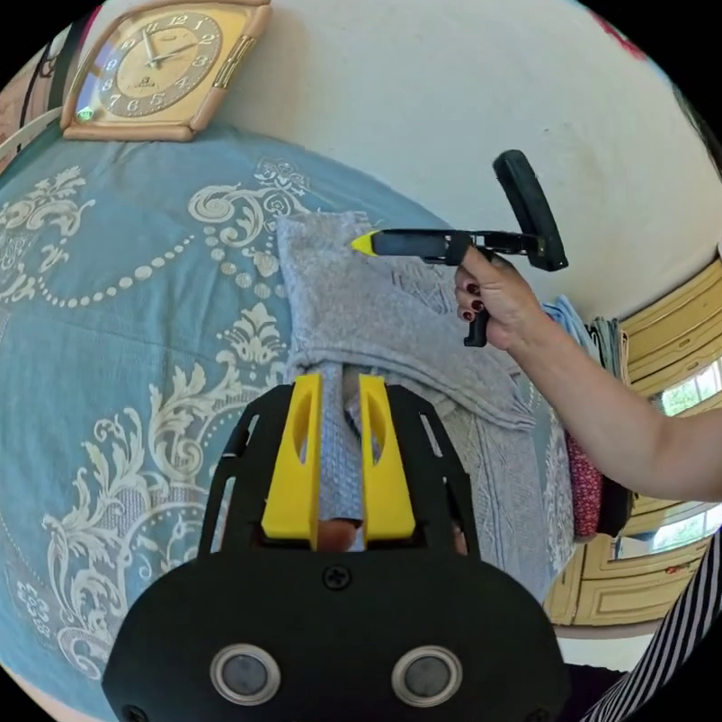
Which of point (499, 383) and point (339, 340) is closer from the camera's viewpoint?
point (339, 340)

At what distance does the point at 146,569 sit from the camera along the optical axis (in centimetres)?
11.0

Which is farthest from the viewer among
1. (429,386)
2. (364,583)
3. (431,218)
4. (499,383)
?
(431,218)

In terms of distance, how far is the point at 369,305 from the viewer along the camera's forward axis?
366 millimetres

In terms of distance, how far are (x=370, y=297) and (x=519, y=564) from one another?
0.56 meters

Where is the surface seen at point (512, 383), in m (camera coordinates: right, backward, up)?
(0.357, -0.533, -0.045)

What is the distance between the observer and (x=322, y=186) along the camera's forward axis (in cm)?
46.1

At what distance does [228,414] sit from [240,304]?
0.427 feet

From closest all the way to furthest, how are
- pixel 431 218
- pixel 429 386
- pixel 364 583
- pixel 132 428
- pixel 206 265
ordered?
pixel 364 583 → pixel 132 428 → pixel 206 265 → pixel 429 386 → pixel 431 218

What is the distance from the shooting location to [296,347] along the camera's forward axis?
10.31 inches

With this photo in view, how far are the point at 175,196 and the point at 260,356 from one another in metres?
0.31

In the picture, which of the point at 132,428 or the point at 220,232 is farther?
the point at 220,232

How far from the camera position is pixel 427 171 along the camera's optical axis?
0.60 meters

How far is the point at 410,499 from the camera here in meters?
0.07

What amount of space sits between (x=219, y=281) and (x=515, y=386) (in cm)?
61.6

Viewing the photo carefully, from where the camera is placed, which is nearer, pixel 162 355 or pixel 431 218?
pixel 162 355

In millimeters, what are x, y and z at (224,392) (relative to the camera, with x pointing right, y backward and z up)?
(-133, -221, -29)

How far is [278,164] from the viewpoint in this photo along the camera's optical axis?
42.5cm

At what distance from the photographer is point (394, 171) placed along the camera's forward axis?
1.960ft

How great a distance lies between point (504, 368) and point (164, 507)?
2.128 ft

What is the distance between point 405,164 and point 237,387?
2.343 ft

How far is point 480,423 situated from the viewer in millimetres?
398

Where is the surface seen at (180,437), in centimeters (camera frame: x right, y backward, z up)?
(-16.1, -18.1, -6.6)
